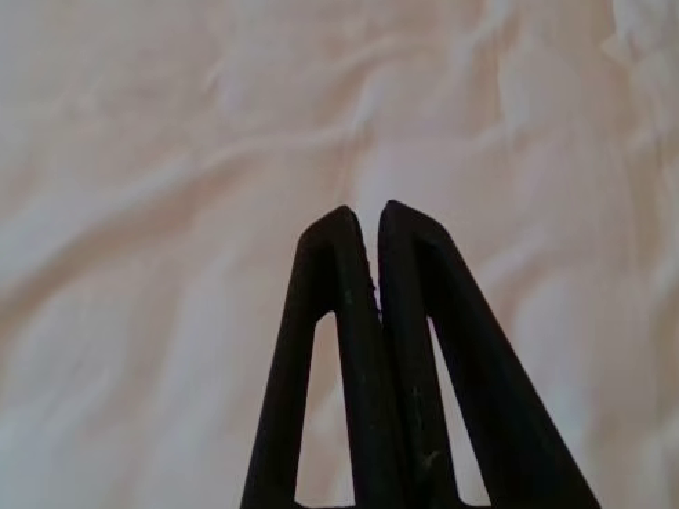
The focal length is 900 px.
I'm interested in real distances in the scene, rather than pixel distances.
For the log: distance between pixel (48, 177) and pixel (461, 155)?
17.6 cm
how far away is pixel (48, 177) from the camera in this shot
36.1 cm
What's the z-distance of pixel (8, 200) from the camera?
35.1 cm
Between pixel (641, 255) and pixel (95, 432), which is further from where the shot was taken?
Pixel (641, 255)
